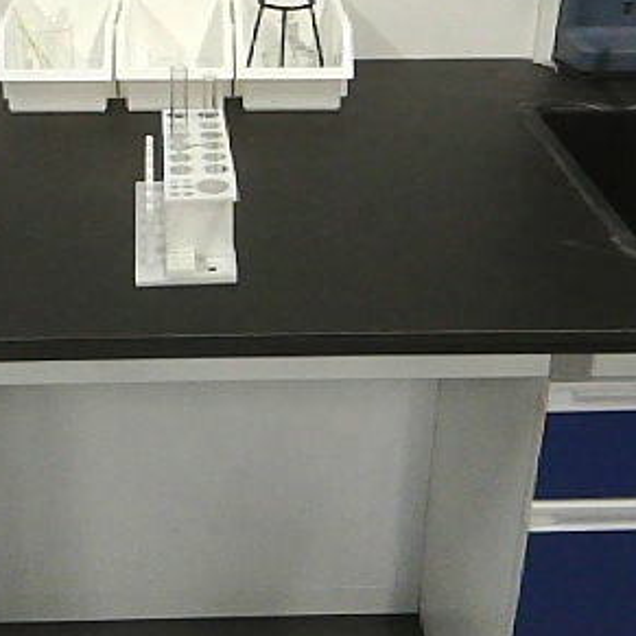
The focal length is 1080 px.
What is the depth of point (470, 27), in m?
1.610
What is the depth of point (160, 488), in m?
1.497
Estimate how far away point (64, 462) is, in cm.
146.8
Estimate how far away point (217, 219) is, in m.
1.050
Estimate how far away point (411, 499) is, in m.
1.526
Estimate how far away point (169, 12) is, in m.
1.574
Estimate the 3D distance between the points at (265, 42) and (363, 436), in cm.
58.0
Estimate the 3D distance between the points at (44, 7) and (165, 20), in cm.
17.7
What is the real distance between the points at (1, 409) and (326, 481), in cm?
46.3
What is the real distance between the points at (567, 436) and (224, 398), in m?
0.512
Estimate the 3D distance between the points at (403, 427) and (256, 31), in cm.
59.9
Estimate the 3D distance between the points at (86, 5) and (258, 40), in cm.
25.8
